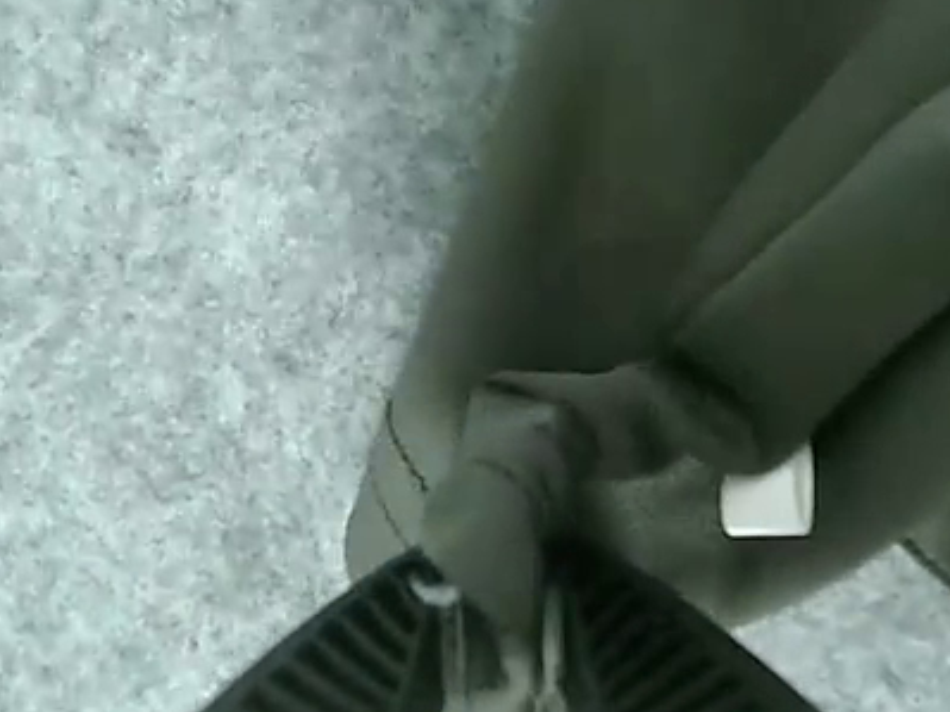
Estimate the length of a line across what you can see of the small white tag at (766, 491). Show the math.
True span ≈ 1.2 cm
Opposite edges: (717, 491), (815, 491)
Span in the image = 815 - 717 = 98 px
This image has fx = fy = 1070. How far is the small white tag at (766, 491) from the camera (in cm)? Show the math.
Depth = focal length * true span / span in the image = 1070 * 1.2 / 98 = 13.1 cm
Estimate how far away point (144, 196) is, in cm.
15.8
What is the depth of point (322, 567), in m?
0.169
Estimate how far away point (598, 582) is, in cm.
11.7
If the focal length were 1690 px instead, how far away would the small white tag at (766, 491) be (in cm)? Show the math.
Depth = focal length * true span / span in the image = 1690 * 1.2 / 98 = 20.7 cm
